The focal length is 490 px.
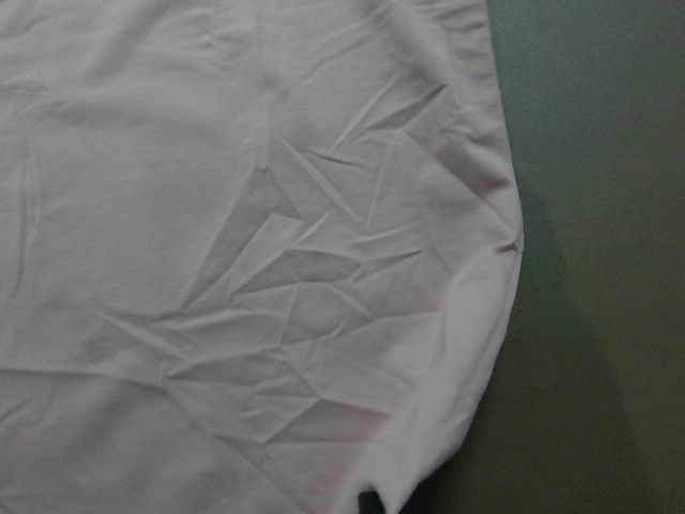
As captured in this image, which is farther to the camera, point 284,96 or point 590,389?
point 284,96

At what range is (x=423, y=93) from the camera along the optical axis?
0.223 m

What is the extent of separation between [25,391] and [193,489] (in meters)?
0.090

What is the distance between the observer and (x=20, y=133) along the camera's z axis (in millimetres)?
246

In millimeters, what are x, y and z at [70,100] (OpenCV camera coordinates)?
(-136, -77, 245)

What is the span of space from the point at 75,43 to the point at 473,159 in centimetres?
20.7

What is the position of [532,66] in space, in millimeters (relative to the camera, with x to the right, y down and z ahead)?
(83, -83, 218)

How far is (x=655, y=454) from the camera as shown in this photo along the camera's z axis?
189 millimetres

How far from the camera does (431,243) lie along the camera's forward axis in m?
0.212

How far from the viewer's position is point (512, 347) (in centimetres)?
20.1

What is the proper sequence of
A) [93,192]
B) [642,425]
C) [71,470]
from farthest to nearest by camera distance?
[93,192] → [71,470] → [642,425]

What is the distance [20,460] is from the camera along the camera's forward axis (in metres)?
0.218

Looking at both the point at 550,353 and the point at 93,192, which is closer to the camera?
the point at 550,353

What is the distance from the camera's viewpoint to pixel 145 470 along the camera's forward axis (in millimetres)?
213

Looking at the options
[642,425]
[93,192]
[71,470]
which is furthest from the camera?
[93,192]

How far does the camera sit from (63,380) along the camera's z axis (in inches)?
8.75

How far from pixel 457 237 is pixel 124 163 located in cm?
15.9

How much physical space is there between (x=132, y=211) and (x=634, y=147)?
0.224 meters

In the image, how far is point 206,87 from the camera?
0.774ft

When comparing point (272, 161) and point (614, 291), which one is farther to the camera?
point (272, 161)

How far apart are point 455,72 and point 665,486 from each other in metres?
0.188

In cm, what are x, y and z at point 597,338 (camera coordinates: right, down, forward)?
(10.1, 3.3, 19.8)

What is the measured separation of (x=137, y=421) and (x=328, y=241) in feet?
0.376
